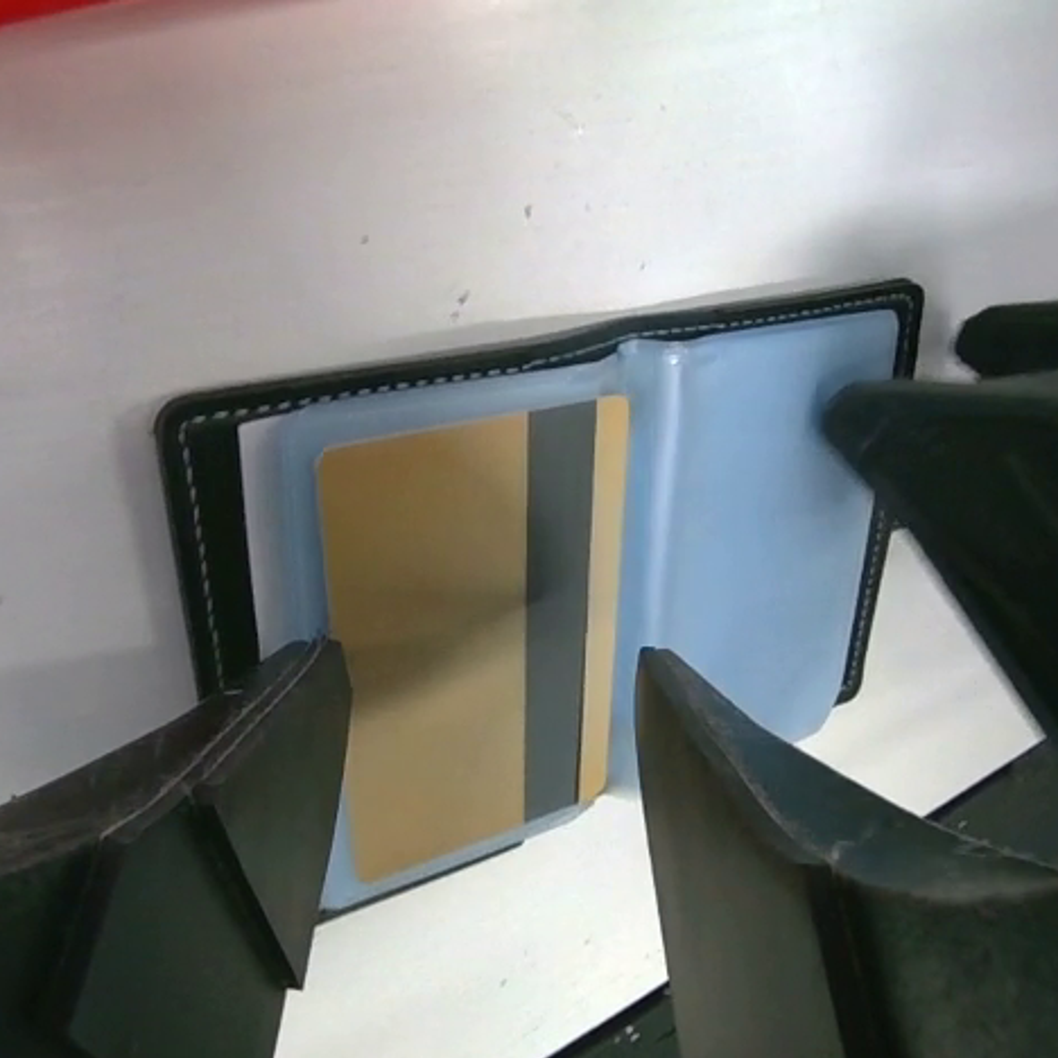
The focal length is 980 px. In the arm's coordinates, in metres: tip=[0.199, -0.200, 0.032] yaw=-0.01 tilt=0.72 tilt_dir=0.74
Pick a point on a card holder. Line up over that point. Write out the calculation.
Card holder: at (514, 509)
Going straight down, the gripper lands at: (434, 618)
Error right in the picture ≈ 0.015 m
Error up in the picture ≈ 0.016 m
Picture right, in the arm's axes = (cos(yaw), sin(yaw)) = (cos(-0.01), sin(-0.01)) = (1.000, -0.010)
Picture up, in the arm's axes = (-sin(yaw), cos(yaw)) = (0.010, 1.000)
Move = error right × picture right + error up × picture up = 0.015 × (1.000, -0.010) + 0.016 × (0.010, 1.000) = (0.015, 0.016) m
New position = tip + move = (0.199, -0.200) + (0.015, 0.016) = (0.214, -0.184) m
Length of the move = √(0.015² + 0.016²) = 0.022 m
Lined up before moving (within 0.02 m)? 0.022 ≥ 0.02, so no
